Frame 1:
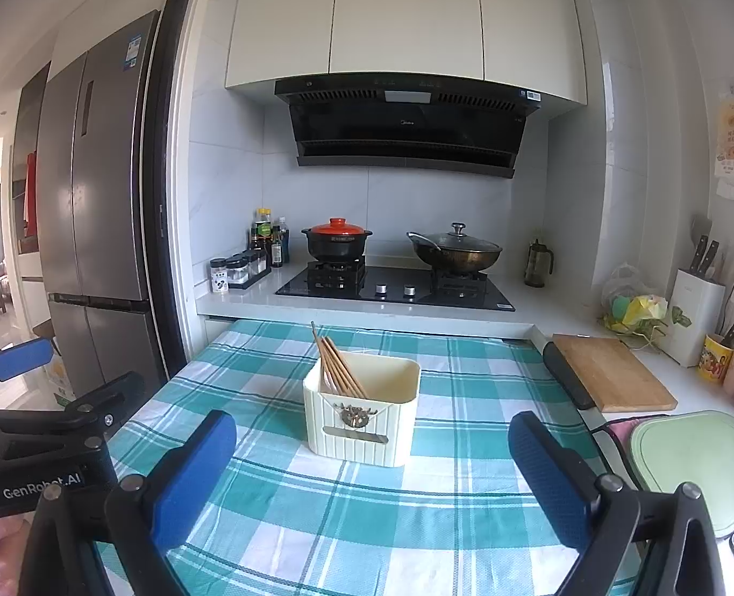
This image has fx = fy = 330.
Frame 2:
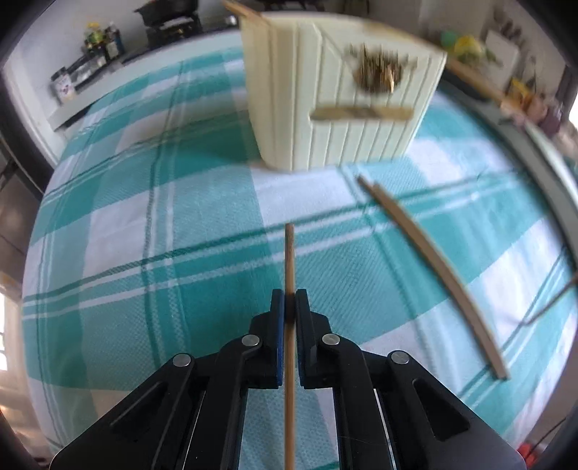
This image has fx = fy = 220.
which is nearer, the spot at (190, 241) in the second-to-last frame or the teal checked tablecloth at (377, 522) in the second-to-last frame The teal checked tablecloth at (377, 522) in the second-to-last frame, it seems.
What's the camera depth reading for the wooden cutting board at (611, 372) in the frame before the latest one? It's roughly 55.7 cm from the lens.
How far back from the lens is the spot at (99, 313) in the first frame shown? Depth: 99.1 cm.
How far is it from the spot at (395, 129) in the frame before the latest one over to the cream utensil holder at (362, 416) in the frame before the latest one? My estimate is 108.3 cm.
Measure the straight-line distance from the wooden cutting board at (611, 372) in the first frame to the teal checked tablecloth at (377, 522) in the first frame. About 56.8 cm apart.
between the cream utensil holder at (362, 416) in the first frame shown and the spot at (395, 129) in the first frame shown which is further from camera I think the spot at (395, 129) in the first frame shown.
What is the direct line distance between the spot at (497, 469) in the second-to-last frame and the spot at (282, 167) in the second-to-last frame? 140.5 cm
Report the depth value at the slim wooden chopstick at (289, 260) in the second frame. Roughly 13.5 cm from the viewpoint.
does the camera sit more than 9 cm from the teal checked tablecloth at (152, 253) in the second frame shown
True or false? True.
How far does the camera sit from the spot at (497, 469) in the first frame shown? It's about 44.1 cm away.
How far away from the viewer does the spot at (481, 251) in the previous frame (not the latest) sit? Depth: 102.1 cm.
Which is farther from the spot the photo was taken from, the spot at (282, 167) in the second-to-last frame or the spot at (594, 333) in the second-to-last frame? Probably the spot at (282, 167) in the second-to-last frame.
